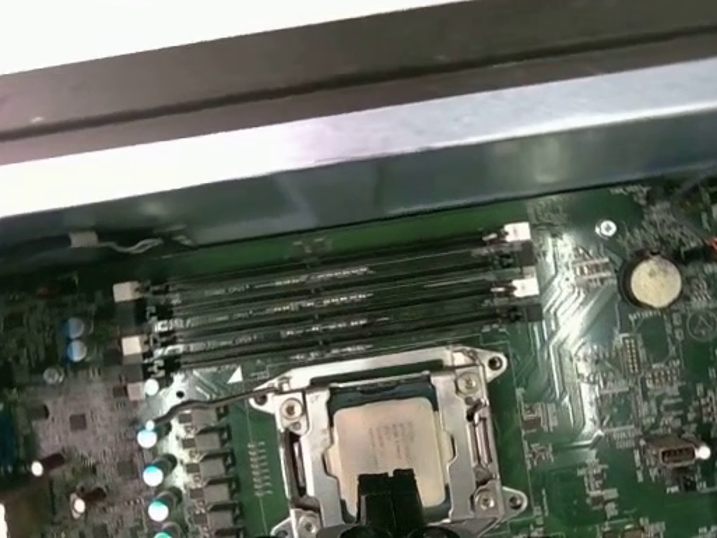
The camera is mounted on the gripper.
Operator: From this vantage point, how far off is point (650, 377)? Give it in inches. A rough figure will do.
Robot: 9
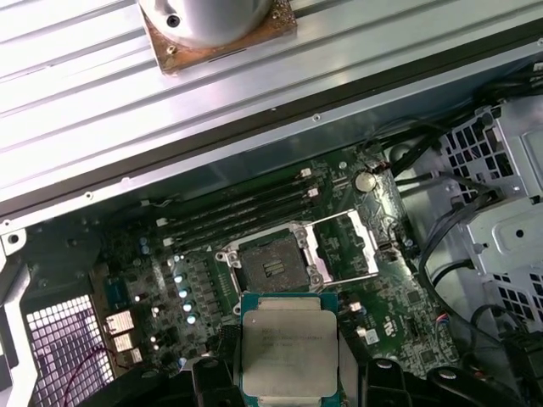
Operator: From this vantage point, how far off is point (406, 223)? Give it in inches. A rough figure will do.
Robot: 13
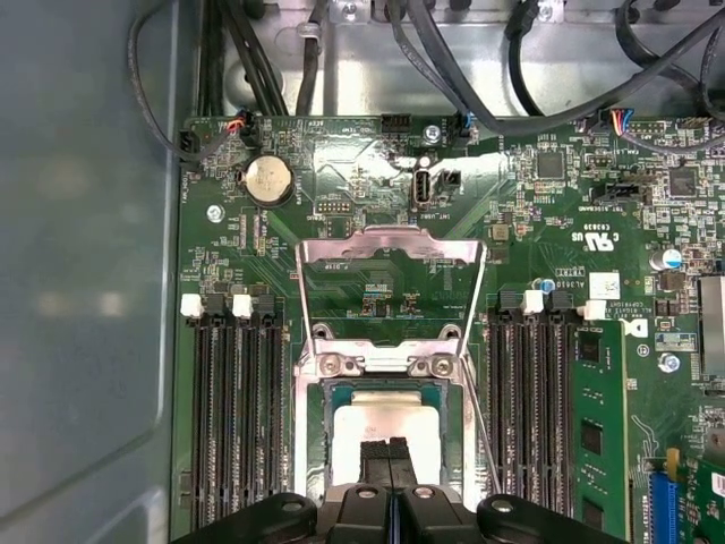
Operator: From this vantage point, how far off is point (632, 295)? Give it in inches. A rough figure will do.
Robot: 8
